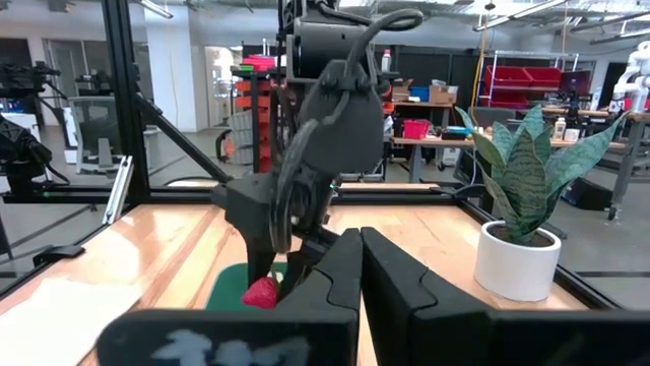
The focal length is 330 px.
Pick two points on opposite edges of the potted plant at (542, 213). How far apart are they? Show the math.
Physical size ≈ 24.5 cm
Endpoints: (540, 107), (545, 297)
Size in pixels = √((545 − 540)² + (297 − 107)²) = 190 px
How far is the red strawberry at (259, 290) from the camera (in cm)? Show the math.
Physical size ≈ 3.1 cm
Endpoints: (248, 288), (278, 295)
Size in pixels = √((278 − 248)² + (295 − 288)²) = 31 px
Depth = focal length × physical size / size in pixels = 330 × 3.1 / 31 = 33.0 cm
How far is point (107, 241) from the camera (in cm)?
54.1
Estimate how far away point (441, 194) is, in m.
0.78
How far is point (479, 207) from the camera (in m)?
0.70
